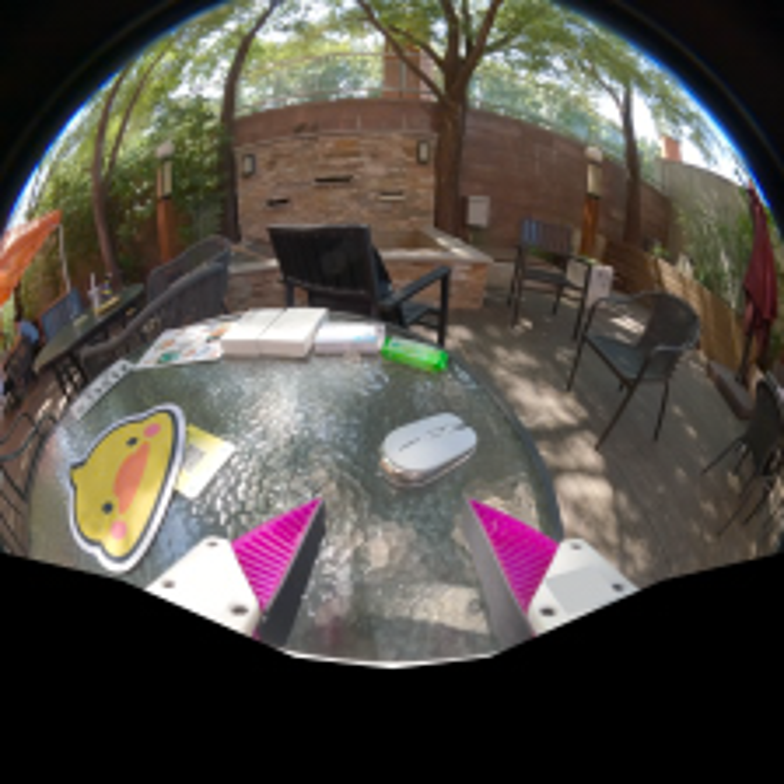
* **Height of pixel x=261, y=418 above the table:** 0.000 m
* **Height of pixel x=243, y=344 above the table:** 0.020 m
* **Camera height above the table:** 0.230 m
